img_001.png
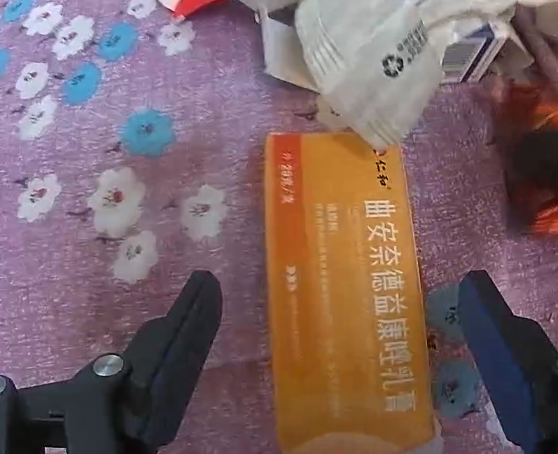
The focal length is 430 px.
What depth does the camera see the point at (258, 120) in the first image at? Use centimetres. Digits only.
17
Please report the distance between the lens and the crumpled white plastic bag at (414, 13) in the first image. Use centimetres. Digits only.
10
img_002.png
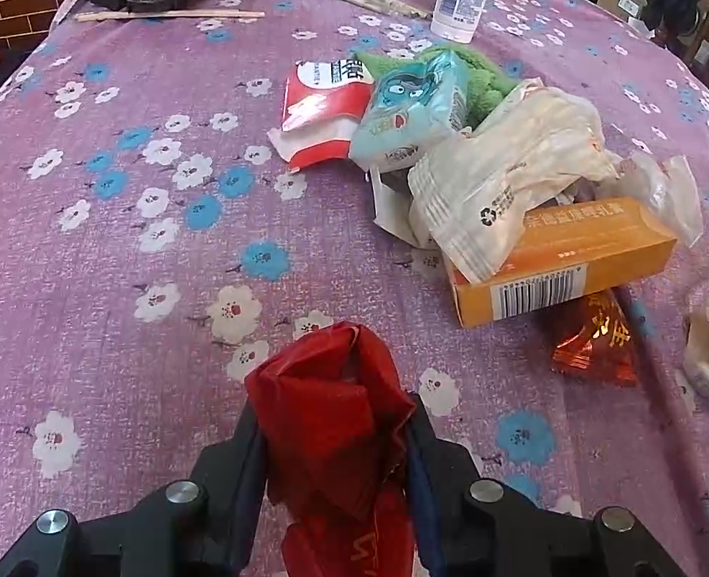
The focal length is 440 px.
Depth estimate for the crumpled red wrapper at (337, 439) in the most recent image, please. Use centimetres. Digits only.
10
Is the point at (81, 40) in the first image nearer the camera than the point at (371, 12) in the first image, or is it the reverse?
point at (371, 12) in the first image
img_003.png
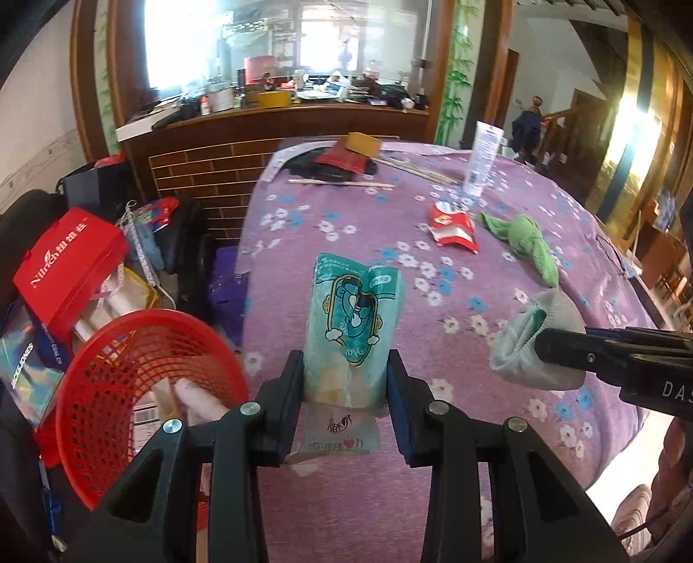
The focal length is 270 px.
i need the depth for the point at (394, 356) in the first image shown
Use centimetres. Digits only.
13
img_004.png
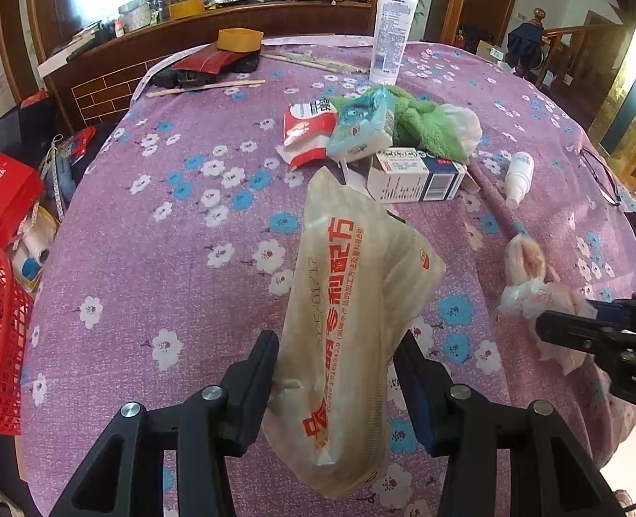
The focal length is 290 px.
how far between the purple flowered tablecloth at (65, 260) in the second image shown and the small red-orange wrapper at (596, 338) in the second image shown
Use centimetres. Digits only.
25
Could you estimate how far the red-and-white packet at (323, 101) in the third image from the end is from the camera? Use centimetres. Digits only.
24
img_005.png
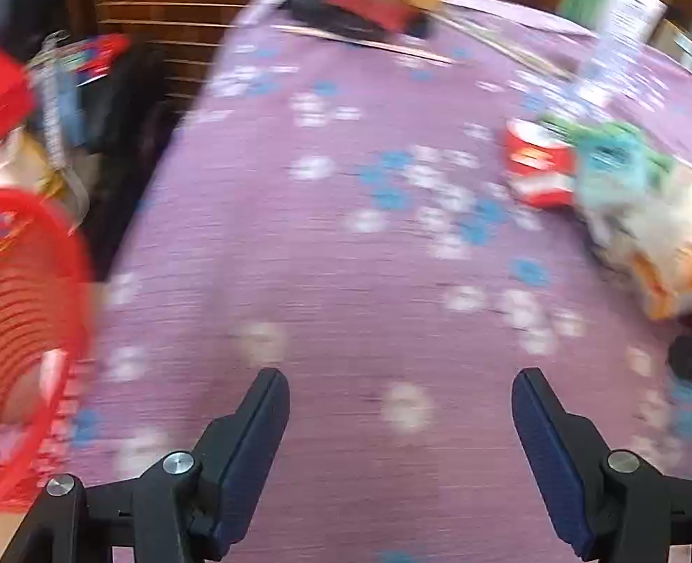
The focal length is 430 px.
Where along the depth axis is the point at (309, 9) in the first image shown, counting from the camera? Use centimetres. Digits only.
12
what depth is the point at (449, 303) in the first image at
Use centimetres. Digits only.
15
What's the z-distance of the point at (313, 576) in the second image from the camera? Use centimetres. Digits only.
9
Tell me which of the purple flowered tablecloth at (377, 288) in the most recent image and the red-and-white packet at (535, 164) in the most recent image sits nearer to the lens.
purple flowered tablecloth
